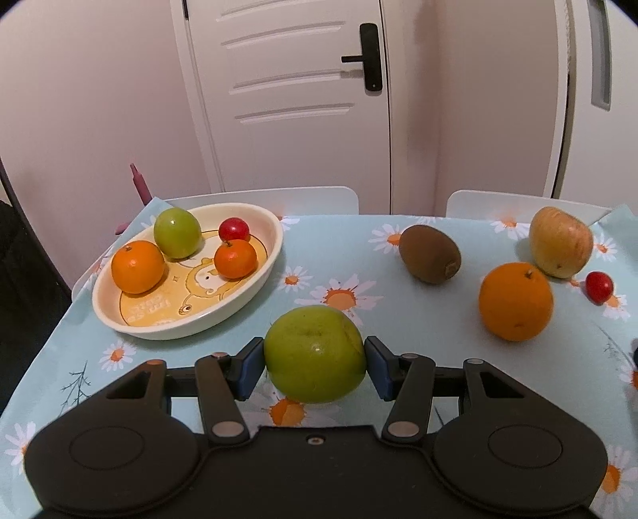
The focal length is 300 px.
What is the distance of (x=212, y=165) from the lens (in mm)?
1228

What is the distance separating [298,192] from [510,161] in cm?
41.2

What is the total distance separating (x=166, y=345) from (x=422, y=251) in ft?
0.73

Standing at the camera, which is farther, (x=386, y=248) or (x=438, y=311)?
(x=386, y=248)

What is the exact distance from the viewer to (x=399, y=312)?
222mm

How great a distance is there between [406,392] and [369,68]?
3.675 ft

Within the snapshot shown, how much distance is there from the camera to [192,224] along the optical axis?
291 mm

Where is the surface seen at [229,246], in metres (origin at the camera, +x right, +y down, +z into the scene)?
(-0.076, -0.026, 0.255)

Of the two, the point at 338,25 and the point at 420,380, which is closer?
the point at 420,380

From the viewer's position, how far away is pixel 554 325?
0.605ft

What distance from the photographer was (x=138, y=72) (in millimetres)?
708

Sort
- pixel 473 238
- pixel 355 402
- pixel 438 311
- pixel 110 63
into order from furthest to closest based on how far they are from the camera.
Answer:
pixel 110 63 > pixel 473 238 > pixel 438 311 > pixel 355 402

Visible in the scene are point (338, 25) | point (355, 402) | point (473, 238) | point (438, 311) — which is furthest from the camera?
point (338, 25)

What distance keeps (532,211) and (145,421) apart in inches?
15.57

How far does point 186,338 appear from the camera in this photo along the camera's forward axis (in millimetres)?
221

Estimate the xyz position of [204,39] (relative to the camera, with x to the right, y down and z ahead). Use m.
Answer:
(-0.450, -0.956, 0.853)

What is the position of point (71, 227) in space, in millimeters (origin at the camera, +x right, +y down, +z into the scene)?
(-655, -130, 588)

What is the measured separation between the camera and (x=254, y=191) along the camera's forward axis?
34.0 centimetres

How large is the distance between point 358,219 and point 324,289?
11.6cm

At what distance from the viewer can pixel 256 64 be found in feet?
3.04

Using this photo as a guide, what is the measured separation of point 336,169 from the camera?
117.5 cm

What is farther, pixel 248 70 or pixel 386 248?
pixel 248 70

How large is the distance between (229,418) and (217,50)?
1304 millimetres
